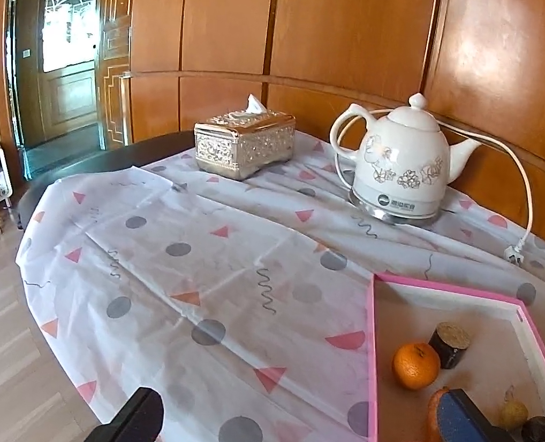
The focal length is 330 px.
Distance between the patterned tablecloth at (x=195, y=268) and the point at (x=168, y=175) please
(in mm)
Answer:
300 mm
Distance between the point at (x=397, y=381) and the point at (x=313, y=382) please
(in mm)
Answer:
71 mm
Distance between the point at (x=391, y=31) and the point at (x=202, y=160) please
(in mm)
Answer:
442 mm
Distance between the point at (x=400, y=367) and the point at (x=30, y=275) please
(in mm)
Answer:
436 mm
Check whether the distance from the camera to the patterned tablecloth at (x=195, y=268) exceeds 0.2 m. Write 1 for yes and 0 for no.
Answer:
1
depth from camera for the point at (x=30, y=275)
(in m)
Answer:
0.341 m
